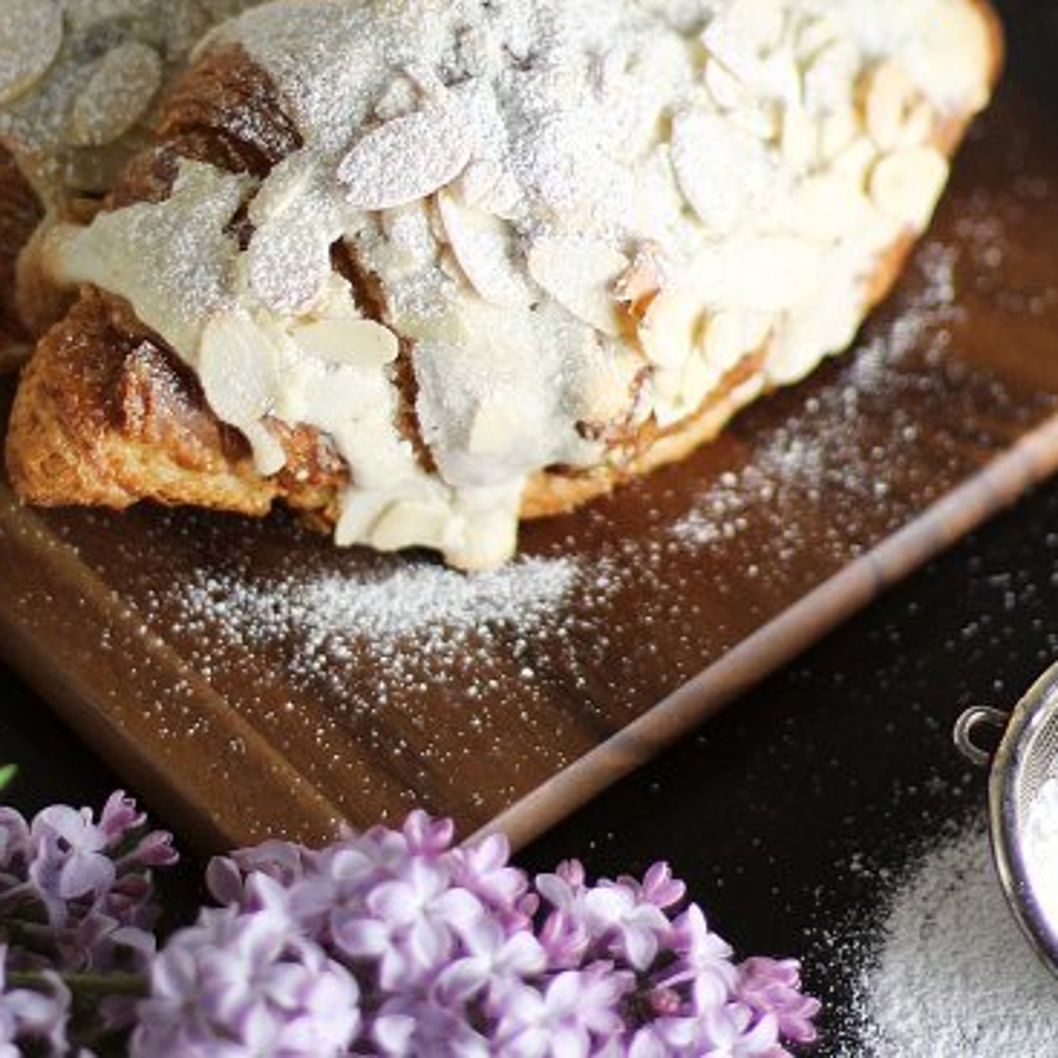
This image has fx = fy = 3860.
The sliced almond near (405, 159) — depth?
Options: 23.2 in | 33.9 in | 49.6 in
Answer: 23.2 in
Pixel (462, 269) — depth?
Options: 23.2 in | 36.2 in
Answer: 23.2 in
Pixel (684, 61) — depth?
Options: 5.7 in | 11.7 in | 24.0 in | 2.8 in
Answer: 24.0 in
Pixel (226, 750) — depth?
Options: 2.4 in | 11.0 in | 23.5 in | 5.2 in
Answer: 23.5 in
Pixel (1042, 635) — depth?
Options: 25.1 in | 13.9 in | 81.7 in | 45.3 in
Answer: 25.1 in
